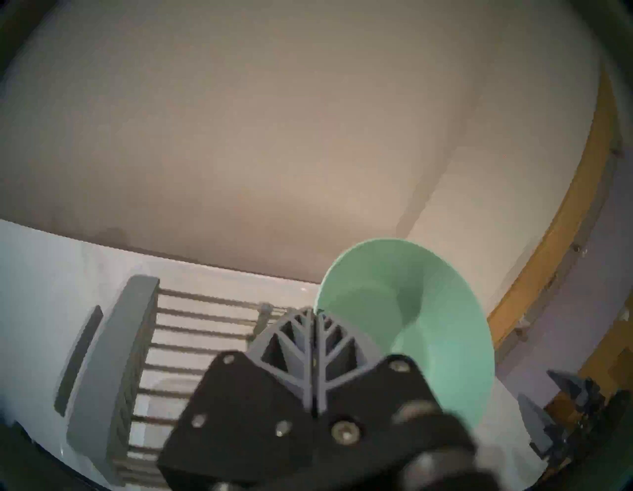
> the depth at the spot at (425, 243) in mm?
1243 mm.
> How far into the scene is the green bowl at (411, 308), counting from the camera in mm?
199 mm.
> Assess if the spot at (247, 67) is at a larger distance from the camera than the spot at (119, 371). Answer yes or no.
Yes.
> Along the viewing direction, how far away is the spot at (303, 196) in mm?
1019 mm.
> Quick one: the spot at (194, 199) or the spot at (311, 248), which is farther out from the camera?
The spot at (311, 248).
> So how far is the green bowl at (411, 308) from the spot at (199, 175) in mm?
868 mm.
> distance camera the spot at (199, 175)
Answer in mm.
842 mm.
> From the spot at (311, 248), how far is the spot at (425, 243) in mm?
601 mm.
